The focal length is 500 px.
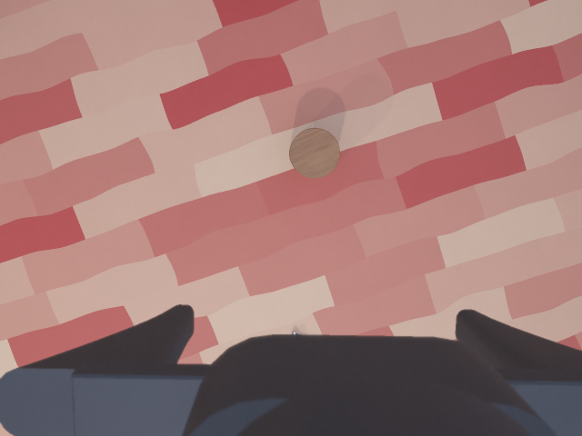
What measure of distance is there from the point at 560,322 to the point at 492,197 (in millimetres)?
107

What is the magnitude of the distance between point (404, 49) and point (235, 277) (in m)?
0.199

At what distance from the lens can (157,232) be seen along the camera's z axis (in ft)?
1.164

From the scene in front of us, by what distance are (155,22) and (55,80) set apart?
7.9 cm

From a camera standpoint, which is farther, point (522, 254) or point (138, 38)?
point (522, 254)

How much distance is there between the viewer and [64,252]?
0.355 metres

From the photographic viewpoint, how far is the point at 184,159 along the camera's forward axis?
349mm

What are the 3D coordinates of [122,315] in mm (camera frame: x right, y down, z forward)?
(-122, 71, 361)

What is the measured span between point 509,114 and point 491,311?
0.465 feet

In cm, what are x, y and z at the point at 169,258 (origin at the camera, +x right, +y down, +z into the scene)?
(-8.7, 2.9, 35.7)

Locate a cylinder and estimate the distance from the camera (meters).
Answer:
(315,153), 0.326 meters

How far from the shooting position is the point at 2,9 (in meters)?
0.335

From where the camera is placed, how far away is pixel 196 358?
1.202ft

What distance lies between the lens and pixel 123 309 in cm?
36.1

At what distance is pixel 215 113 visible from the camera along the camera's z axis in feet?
1.134

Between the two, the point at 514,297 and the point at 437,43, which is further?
the point at 514,297

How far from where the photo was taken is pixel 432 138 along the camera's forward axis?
350 millimetres
